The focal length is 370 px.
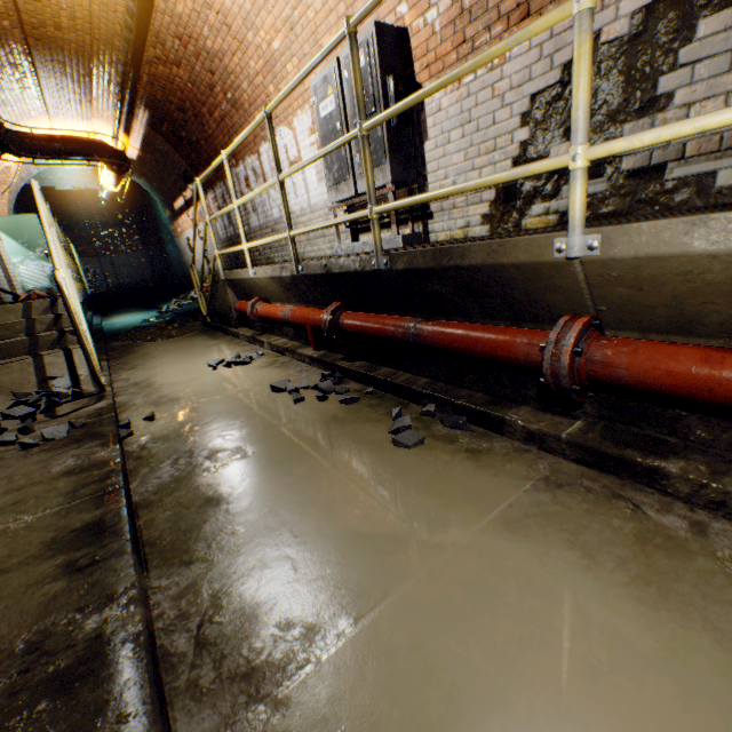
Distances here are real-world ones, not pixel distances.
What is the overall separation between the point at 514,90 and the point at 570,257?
6.88 ft

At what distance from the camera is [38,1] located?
4.89 m

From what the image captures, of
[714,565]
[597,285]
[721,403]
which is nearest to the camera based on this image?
[714,565]

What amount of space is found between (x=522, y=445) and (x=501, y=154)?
7.92ft

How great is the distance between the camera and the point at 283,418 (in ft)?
8.38

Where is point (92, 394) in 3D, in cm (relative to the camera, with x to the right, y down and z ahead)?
(-249, 25, 333)

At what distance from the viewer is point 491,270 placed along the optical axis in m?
1.81

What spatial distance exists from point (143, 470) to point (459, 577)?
186 centimetres

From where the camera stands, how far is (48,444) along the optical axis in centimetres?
232

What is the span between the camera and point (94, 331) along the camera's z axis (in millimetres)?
8102

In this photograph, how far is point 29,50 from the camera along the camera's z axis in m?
6.02

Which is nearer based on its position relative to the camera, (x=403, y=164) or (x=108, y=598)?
(x=108, y=598)

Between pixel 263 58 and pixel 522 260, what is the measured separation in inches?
210

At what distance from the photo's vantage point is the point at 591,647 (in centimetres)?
93

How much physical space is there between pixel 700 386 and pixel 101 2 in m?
8.15

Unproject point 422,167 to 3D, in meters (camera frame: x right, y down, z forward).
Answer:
(0.56, -1.98, 3.65)

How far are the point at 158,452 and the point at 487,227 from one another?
3123mm

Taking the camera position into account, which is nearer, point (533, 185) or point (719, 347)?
point (719, 347)

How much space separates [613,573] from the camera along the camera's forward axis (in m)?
1.12

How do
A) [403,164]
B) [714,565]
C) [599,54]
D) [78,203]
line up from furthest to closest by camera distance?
[78,203], [403,164], [599,54], [714,565]

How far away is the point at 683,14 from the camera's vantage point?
1959 mm

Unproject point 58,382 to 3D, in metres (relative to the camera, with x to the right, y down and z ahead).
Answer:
(-2.84, 0.15, 3.38)

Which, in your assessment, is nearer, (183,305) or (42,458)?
(42,458)
